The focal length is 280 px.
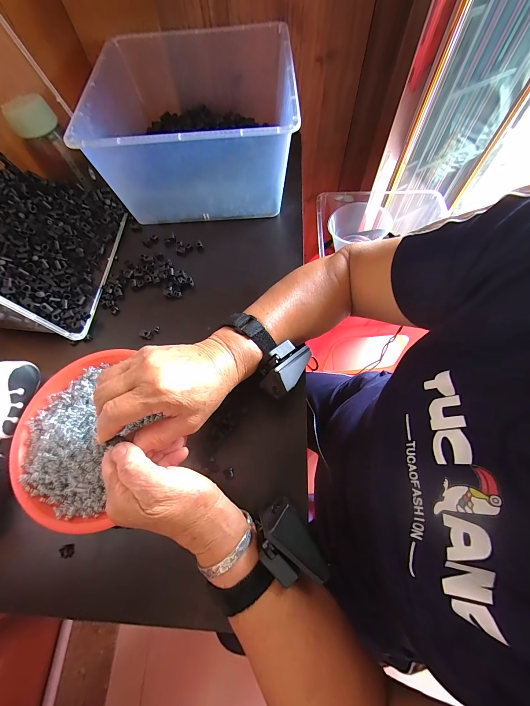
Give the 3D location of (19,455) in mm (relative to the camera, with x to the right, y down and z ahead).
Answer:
(-273, 115, 312)

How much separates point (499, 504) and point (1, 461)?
0.475 metres

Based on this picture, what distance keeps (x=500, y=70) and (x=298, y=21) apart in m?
0.484

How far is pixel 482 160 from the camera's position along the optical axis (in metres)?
0.833

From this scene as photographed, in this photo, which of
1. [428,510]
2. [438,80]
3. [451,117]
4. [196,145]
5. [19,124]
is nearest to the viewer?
[428,510]

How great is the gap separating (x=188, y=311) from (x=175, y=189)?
0.606 ft

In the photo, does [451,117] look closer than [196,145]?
No

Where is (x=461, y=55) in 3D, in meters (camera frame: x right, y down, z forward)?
(0.364, -0.551, 0.518)

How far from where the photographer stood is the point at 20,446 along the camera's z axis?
317 mm

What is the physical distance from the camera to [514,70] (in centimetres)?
61.8

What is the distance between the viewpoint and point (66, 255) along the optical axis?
0.432 m

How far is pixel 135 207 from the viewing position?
452 millimetres

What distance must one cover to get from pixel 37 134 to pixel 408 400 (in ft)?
2.047

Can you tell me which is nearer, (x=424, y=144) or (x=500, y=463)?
(x=500, y=463)

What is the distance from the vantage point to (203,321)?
0.408 m

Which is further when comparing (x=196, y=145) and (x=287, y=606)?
(x=196, y=145)

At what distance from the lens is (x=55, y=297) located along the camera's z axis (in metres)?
0.396

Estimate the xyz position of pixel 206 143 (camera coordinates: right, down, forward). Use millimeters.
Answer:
(-74, -262, 350)

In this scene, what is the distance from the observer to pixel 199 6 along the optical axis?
0.434 m

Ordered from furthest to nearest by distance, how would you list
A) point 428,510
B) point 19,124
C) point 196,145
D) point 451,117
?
point 451,117 → point 19,124 → point 196,145 → point 428,510

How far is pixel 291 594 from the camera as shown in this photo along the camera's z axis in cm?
22.1

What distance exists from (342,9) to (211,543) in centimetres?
87.1

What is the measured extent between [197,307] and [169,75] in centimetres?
45.0
